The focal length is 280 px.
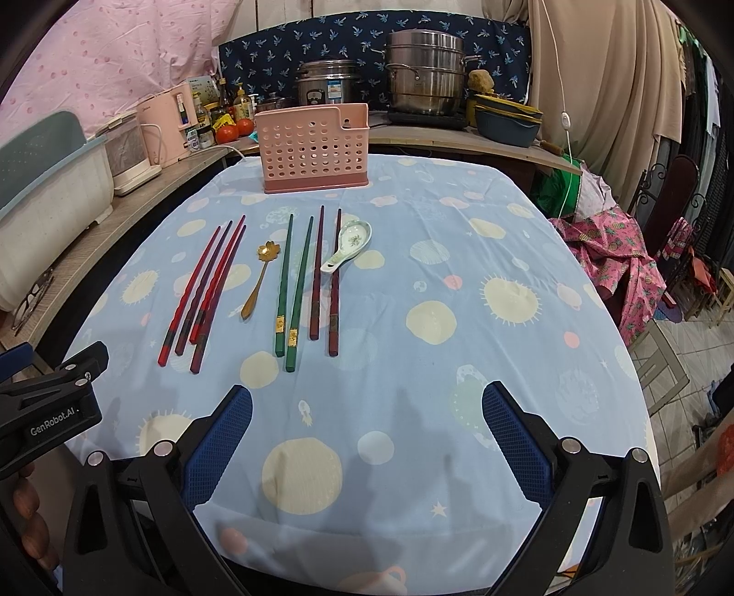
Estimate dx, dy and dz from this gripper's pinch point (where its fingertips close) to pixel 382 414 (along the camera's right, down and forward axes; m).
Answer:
(0.009, 0.037, 0.059)

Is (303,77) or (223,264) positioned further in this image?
(303,77)

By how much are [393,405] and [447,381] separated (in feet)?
0.151

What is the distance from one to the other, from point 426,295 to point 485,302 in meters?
0.060

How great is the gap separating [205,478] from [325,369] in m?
0.150

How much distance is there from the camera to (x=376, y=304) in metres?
0.263

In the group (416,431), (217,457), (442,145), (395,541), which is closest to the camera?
(217,457)

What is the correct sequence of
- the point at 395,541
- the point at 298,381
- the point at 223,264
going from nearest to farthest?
the point at 395,541 → the point at 298,381 → the point at 223,264

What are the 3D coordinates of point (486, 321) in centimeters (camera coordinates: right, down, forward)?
(10.8, 1.2, 24.6)

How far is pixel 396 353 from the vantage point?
0.736 feet

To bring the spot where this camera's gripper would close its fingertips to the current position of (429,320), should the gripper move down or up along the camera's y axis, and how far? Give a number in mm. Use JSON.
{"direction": "up", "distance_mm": 26}

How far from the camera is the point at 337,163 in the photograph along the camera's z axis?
0.433 meters

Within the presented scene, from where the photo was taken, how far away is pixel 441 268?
29.6 cm

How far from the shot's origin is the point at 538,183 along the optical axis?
2.689ft

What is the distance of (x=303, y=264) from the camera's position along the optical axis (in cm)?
29.9

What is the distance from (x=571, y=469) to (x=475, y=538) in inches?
4.70

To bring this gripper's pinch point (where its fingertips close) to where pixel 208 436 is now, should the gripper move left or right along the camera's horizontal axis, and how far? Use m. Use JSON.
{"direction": "left", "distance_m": 0.052}

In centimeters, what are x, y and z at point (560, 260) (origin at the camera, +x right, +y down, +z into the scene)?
(25.9, -6.4, 31.8)

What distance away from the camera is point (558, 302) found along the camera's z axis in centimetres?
26.2

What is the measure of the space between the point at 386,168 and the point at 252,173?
0.286 m

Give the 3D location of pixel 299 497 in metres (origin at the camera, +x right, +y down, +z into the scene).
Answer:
(-0.043, 0.118, 0.145)

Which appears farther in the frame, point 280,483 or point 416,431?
point 416,431

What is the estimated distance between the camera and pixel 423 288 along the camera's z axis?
27.6 centimetres

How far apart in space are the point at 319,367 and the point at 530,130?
0.917 m

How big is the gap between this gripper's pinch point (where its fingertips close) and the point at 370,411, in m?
0.070

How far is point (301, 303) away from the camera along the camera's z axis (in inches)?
10.35

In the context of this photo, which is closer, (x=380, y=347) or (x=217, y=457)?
(x=217, y=457)
